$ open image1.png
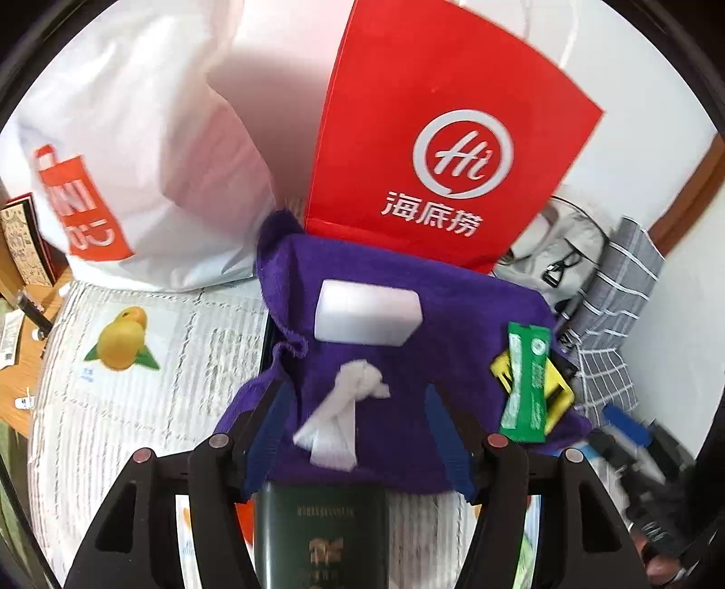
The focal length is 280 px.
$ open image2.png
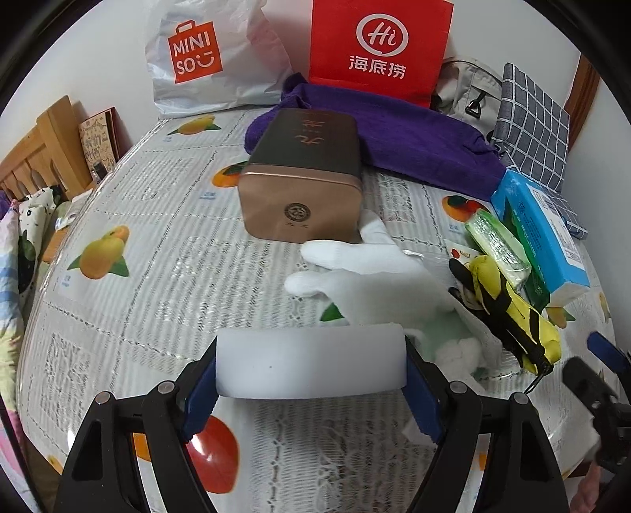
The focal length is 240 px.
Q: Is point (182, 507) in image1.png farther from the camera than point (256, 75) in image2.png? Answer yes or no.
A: no
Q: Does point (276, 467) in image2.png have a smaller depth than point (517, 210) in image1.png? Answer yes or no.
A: yes
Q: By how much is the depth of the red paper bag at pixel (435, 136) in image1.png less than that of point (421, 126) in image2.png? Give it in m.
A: 0.163 metres
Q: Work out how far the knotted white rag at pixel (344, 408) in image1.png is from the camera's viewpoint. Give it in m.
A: about 0.196 metres
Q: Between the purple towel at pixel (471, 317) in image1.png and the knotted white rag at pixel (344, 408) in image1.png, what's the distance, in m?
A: about 0.187 metres
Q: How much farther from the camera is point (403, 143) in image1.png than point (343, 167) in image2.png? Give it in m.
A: 0.036 metres
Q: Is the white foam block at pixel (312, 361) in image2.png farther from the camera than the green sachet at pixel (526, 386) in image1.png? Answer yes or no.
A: no
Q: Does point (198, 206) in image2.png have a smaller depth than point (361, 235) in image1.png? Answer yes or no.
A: yes
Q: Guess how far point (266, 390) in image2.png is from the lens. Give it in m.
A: about 0.087 metres
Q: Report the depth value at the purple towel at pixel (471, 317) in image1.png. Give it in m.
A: about 0.301 metres
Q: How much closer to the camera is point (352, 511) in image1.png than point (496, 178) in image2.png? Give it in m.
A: 0.095 metres
